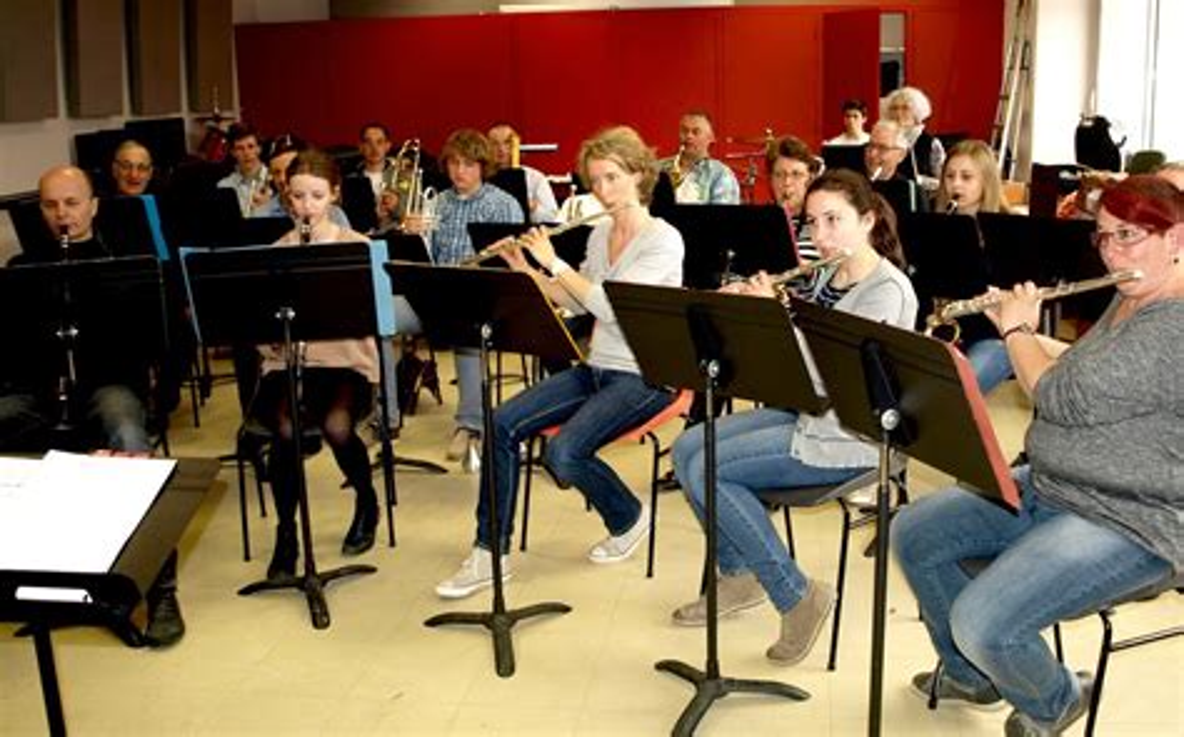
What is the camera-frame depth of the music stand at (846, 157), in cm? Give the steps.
Edge pixels: (820, 156), (865, 156)
True size across the view: about 23.8 cm
Size in pixels = 865 - 820 = 45 px
Focal length: about 1410 px
Depth = focal length * true size / size in pixels = 1410 * 23.8 / 45 = 745.7 cm
